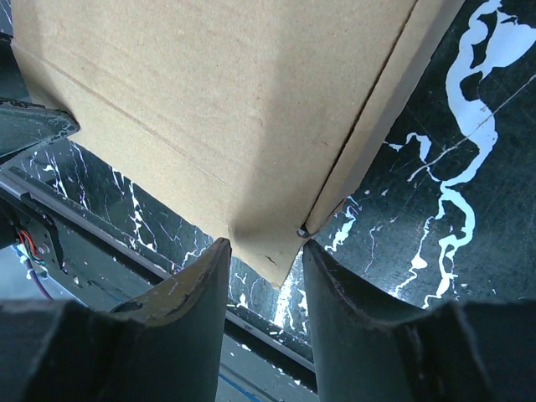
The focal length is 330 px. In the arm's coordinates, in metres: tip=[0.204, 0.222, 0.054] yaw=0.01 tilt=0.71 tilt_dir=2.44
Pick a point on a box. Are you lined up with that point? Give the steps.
Box: at (248, 112)
Spot straight below the gripper: (267, 247)
Error right in the image ≈ 0.002 m
Error up in the image ≈ 0.062 m
Image right, in the arm's axes = (cos(yaw), sin(yaw)) = (cos(0.01), sin(0.01)) = (1.000, 0.010)
Image up, in the arm's axes = (-sin(yaw), cos(yaw)) = (-0.010, 1.000)
Move = error right × image right + error up × image up = 0.002 × (1.000, 0.010) + 0.062 × (-0.010, 1.000) = (0.001, 0.062) m
New position = tip + move = (0.204, 0.222) + (0.001, 0.062) = (0.205, 0.284) m
Distance to move = √(0.001² + 0.062²) = 0.062 m
Lined up (within 0.02 m)? 0.062 ≥ 0.02, so no
